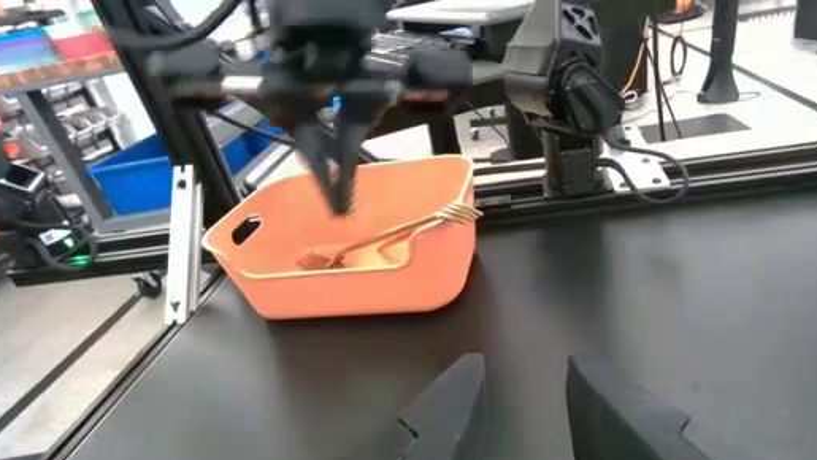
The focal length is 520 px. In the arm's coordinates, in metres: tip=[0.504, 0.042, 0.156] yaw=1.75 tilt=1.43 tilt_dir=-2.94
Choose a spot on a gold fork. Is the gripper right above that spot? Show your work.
Gold fork: at (387, 238)
Where the gripper would land: below the picture
Gap right in the picture ≈ -0.120 m
Gap up in the picture ≈ 0.367 m
Picture right, in the arm's axes = (cos(yaw), sin(yaw)) = (cos(1.75), sin(1.75)) = (-0.178, 0.984)
Picture up, in the arm's axes = (-sin(yaw), cos(yaw)) = (-0.984, -0.178)
Move = gap right × picture right + gap up × picture up = -0.120 × (-0.178, 0.984) + 0.367 × (-0.984, -0.178) = (-0.340, -0.183) m
Target = tip + move = (0.504, 0.042) + (-0.340, -0.183) = (0.164, -0.141) m
Length of the move = √((-0.340)² + (-0.183)²) = 0.386 m
Lined up (within 0.02 m)? 0.386 ≥ 0.02, so no
